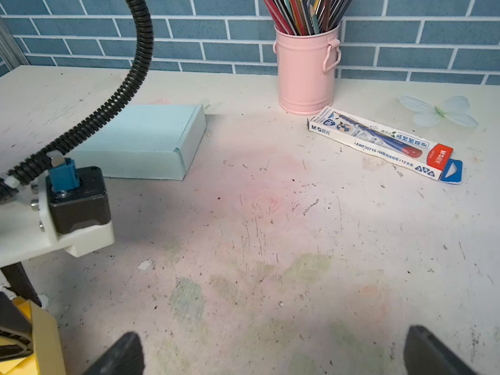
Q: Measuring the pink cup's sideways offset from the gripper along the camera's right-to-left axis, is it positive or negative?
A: negative
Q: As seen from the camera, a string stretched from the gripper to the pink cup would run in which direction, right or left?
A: right
